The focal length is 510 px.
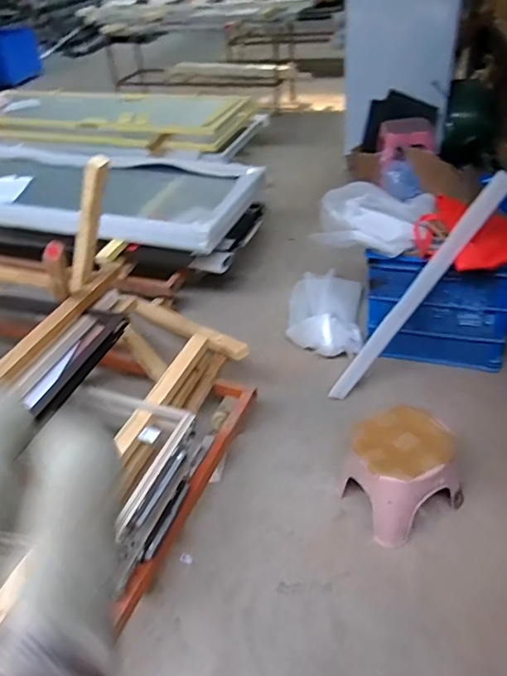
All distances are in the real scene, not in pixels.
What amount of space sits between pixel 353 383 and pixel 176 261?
994 mm

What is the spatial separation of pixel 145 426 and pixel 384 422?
0.722 metres

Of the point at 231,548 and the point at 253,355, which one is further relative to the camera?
the point at 253,355

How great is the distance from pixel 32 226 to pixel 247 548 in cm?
188.1

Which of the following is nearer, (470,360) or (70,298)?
(70,298)

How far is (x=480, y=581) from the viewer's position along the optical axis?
151.0cm

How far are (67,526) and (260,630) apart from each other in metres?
1.550

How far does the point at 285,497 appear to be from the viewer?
1.710m

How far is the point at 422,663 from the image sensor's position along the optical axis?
1360mm

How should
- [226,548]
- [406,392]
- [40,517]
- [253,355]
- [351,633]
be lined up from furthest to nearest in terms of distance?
1. [253,355]
2. [406,392]
3. [226,548]
4. [351,633]
5. [40,517]

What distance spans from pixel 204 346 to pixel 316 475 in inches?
23.35

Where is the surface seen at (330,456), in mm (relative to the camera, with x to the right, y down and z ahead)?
(271, 418, 1796)

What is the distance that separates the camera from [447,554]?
1575mm

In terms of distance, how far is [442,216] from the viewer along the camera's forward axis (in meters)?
1.857

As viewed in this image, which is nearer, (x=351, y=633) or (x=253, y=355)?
(x=351, y=633)

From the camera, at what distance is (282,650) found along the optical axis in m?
1.380

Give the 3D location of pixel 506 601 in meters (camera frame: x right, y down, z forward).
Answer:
(0.728, 0.757, 1.460)

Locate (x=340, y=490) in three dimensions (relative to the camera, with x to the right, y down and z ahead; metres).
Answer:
(0.287, 0.499, 1.666)

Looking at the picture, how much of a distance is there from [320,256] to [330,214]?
898 mm

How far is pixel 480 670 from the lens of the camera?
134.2 centimetres

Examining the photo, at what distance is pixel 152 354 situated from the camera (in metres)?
1.906

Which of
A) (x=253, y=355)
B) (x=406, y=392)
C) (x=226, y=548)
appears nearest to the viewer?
(x=226, y=548)

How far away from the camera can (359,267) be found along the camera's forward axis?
270.3 cm
